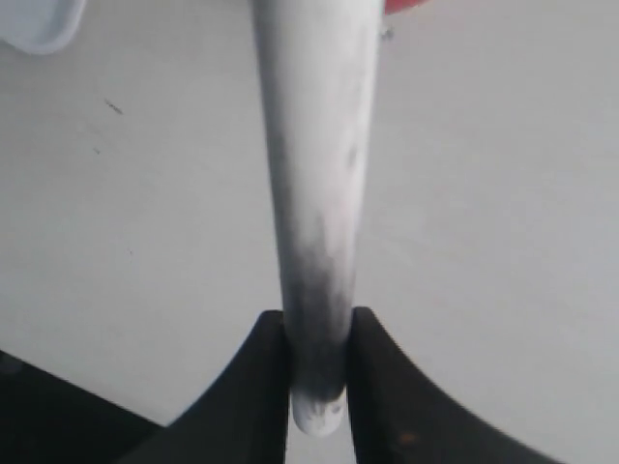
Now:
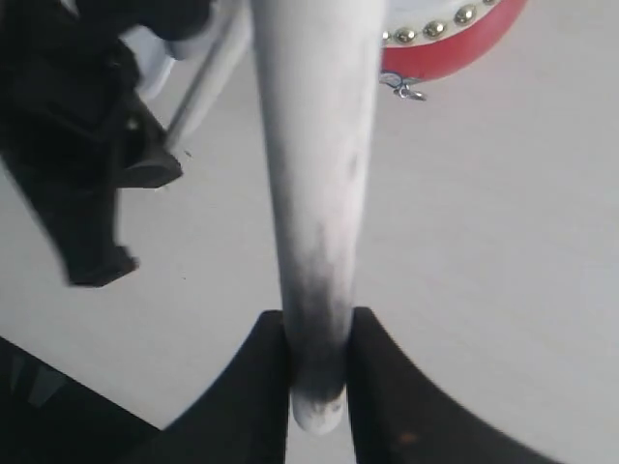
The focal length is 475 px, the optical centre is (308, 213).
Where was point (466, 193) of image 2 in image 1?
[450, 135]
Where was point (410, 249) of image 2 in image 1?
[384, 205]
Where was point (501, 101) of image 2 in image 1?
[493, 15]
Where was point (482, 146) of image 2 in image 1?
[468, 75]
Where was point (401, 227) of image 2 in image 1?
[373, 180]
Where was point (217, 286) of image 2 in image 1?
[164, 256]
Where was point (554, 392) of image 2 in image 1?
[550, 357]
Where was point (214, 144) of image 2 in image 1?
[141, 87]
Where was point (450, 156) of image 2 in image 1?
[429, 89]
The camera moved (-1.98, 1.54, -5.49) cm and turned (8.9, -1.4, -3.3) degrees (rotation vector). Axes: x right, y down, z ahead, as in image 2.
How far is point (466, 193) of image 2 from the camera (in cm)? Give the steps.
Same point in image 1: (450, 135)
Lens distortion: small
With the camera's turn undone = (450, 135) rotated by (-8.9, 1.4, 3.3) degrees = (463, 218)
Parallax in y = 218 - 193 = 25 px
Pixels from centre = 218 - 213 = 5 px
Depth = (focal length · move down - pixels from centre · move ahead) / parallax = (475 · 1.54 - 5 · (-5.49)) / 25 = (731.5 - (-27.45)) / 25 = 758.95 / 25 = 30.4 cm
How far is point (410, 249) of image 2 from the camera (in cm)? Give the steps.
Same point in image 1: (384, 205)
Lens distortion: small
With the camera's turn undone = (384, 205) rotated by (-8.9, 1.4, 3.3) degrees = (395, 284)
Parallax in y = 284 - 249 = 35 px
Pixels from centre = 284 - 213 = 71 px
Depth = (focal length · move down - pixels from centre · move ahead) / parallax = (475 · 1.54 - 71 · (-5.49)) / 35 = (731.5 - (-389.79)) / 35 = 1121.29 / 35 = 32.0 cm
